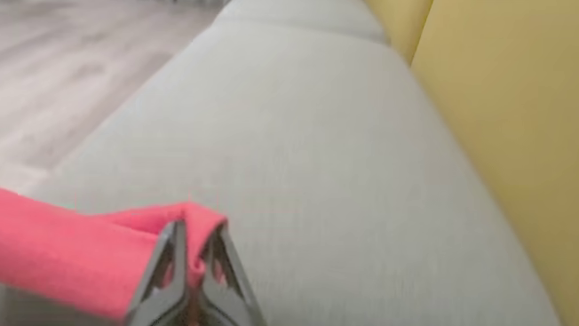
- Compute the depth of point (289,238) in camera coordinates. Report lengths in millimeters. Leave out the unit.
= 423
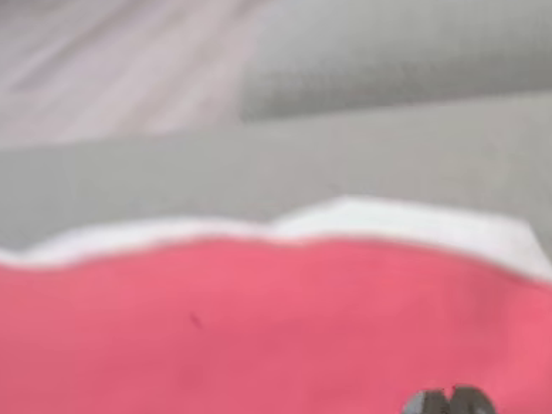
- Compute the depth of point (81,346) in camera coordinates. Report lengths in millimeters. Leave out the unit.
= 137
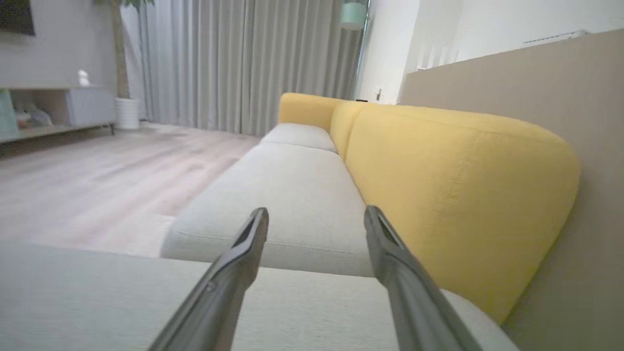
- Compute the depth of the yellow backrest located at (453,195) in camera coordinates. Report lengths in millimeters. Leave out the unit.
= 471
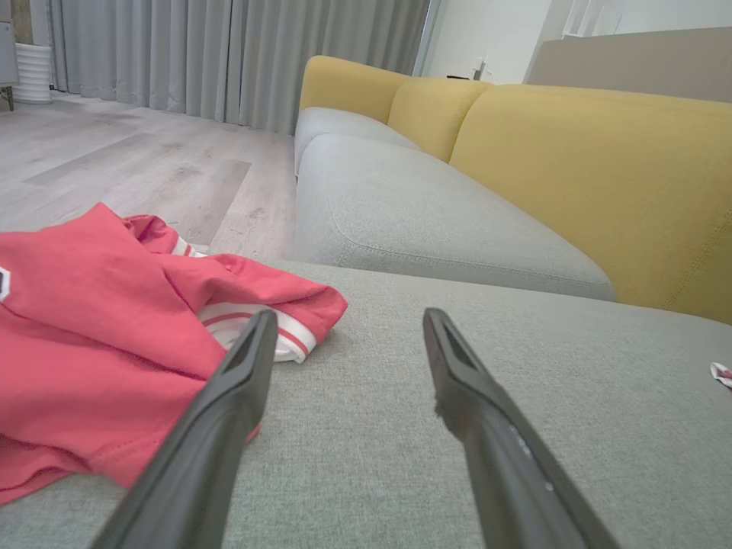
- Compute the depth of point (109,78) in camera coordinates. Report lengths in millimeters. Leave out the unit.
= 2947
